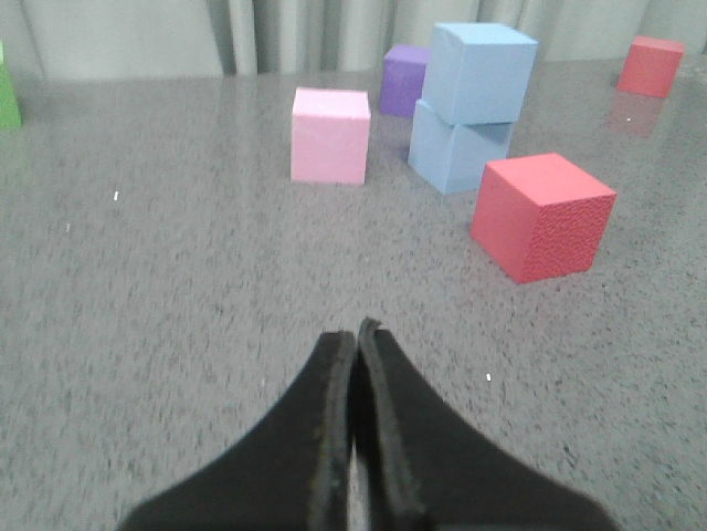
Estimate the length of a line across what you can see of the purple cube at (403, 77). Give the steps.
Actual size ≈ 7.8 cm
Edges: (398, 115), (408, 45)
Size in pixels = sqrt((408 - 398)^2 + (115 - 45)^2) = 71 px
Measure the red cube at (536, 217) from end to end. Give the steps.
Actual size ≈ 8.3 cm
Edges: (479, 198), (600, 239)
Size in pixels = sqrt((600 - 479)^2 + (239 - 198)^2) = 128 px
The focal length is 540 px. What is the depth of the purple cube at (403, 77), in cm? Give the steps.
Depth = focal length * actual size / size in pixels = 540 * 7.8 / 71 = 59.3 cm
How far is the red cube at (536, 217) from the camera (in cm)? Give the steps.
Depth = focal length * actual size / size in pixels = 540 * 8.3 / 128 = 35.0 cm
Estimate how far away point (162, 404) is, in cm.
26.3
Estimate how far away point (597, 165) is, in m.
0.522
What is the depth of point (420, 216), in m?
0.423
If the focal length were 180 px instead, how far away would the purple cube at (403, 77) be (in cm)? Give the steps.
Depth = focal length * actual size / size in pixels = 180 * 7.8 / 71 = 19.8 cm
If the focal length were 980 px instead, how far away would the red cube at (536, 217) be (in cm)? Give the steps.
Depth = focal length * actual size / size in pixels = 980 * 8.3 / 128 = 63.5 cm
